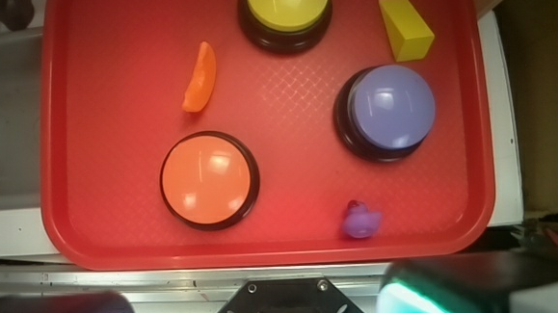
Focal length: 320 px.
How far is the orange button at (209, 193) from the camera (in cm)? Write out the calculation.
Real span ≈ 8.5 cm
Edges: (209, 131), (209, 230)
Span in the image = 230 - 131 = 99 px
Distance from the camera = focal length · real span / span in the image = 320 · 8.5 / 99 = 27.5 cm
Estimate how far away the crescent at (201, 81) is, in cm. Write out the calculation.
Real span ≈ 6.0 cm
Edges: (192, 112), (212, 48)
Span in the image = √((212 - 192)² + (112 - 48)²) = 67 px
Distance from the camera = focal length · real span / span in the image = 320 · 6.0 / 67 = 28.7 cm
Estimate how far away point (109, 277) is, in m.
0.283
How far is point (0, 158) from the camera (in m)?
0.312
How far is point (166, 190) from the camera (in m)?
0.263
